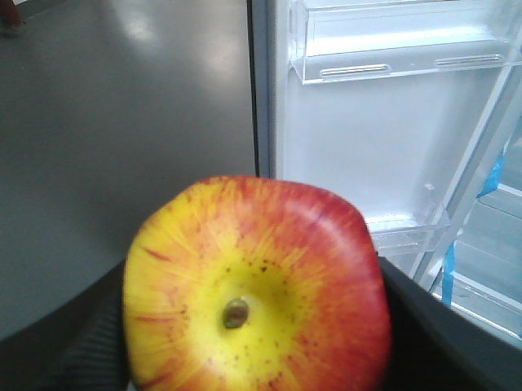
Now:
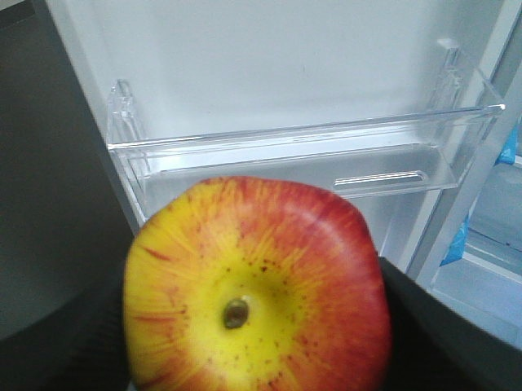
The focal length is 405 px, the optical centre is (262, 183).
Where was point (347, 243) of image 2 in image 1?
moved
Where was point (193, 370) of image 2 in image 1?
on the gripper
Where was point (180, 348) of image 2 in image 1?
on the gripper
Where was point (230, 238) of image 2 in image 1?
moved
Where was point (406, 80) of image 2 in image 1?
out of view
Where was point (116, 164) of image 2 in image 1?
[279, 45]
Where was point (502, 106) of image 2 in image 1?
out of view
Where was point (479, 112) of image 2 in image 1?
out of view
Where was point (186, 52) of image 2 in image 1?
out of view
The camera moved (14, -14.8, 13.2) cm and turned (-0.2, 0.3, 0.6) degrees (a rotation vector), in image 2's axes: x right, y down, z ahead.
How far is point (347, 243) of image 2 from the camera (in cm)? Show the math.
Match in image 1: it moved, so can't triangulate
Estimated depth ≈ 9.3 cm
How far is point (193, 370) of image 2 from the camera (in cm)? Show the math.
Match in image 1: it moves with the camera, so can't triangulate
Estimated depth ≈ 6.3 cm
